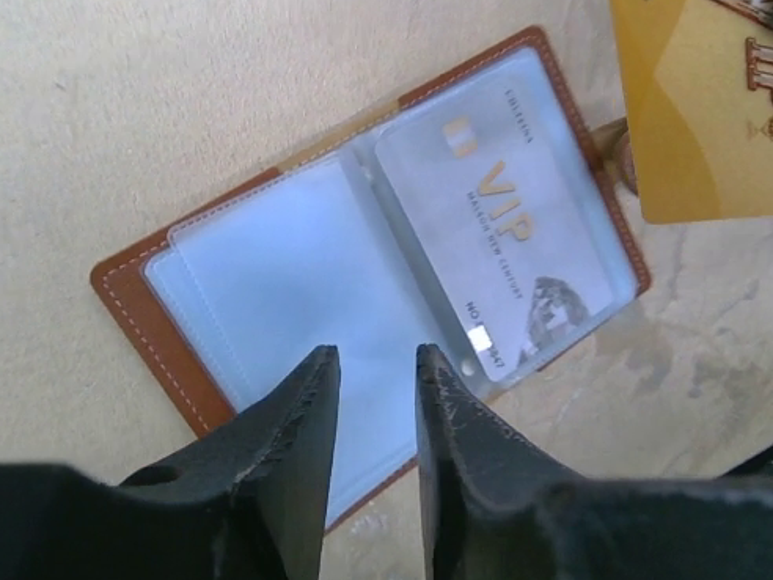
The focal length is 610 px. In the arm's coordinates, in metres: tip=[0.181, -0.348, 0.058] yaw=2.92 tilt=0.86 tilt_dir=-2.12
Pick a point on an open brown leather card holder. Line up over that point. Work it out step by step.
Open brown leather card holder: pixel (263, 282)
Going straight down, the gripper lands at: (339, 336)
Offset right in the picture: about -0.022 m
Offset up in the picture: about 0.018 m
Picture right, in the arm's axes = (cos(yaw), sin(yaw)) = (cos(2.92), sin(2.92)) = (-0.976, 0.220)
Picture up, in the arm's axes = (-sin(yaw), cos(yaw)) = (-0.220, -0.976)
Move = offset right * picture right + offset up * picture up = -0.022 * (-0.976, 0.220) + 0.018 * (-0.220, -0.976) = (0.018, -0.022) m
Goal = tip + move = (0.181, -0.348) + (0.018, -0.022) = (0.199, -0.370) m
Distance to move = sqrt(0.018^2 + (-0.022)^2) = 0.028 m
Lined up before the move (within 0.02 m)? 0.028 >= 0.02, so no
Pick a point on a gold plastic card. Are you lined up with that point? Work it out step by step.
Gold plastic card: pixel (732, 47)
Going straight down, the gripper lands at: (339, 336)
Offset right in the picture: about 0.053 m
Offset up in the picture: about 0.065 m
Picture right, in the arm's axes = (cos(yaw), sin(yaw)) = (cos(2.92), sin(2.92)) = (-0.976, 0.220)
Picture up, in the arm's axes = (-sin(yaw), cos(yaw)) = (-0.220, -0.976)
Move = offset right * picture right + offset up * picture up = 0.053 * (-0.976, 0.220) + 0.065 * (-0.220, -0.976) = (-0.066, -0.052) m
Goal = tip + move = (0.181, -0.348) + (-0.066, -0.052) = (0.115, -0.400) m
Distance to move = sqrt((-0.066)^2 + (-0.052)^2) = 0.084 m
Lined up (within 0.02 m)? 0.084 >= 0.02, so no
